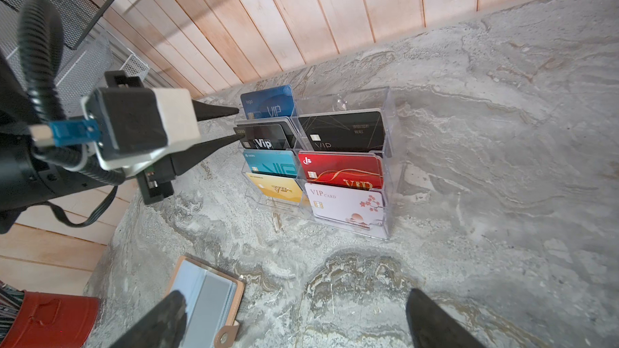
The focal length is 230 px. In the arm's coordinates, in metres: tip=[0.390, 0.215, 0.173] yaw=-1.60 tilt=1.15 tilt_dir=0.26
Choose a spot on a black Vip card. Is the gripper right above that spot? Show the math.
Black Vip card: at (266, 138)
Spot straight below the gripper: (385, 321)
Offset right in the picture ≈ -0.081 m
Offset up in the picture ≈ 0.179 m
Picture right, in the arm's axes = (cos(yaw), sin(yaw)) = (cos(-1.60), sin(-1.60)) = (-0.029, -1.000)
Picture up, in the arm's axes = (-sin(yaw), cos(yaw)) = (1.000, -0.029)
Move = offset right * picture right + offset up * picture up = -0.081 * (-0.029, -1.000) + 0.179 * (1.000, -0.029) = (0.181, 0.076) m
Goal = tip + move = (0.390, 0.215) + (0.181, 0.076) = (0.571, 0.291) m
Length of the move = sqrt(0.181^2 + 0.076^2) = 0.196 m
Lined up (within 0.02 m)? 0.196 >= 0.02, so no
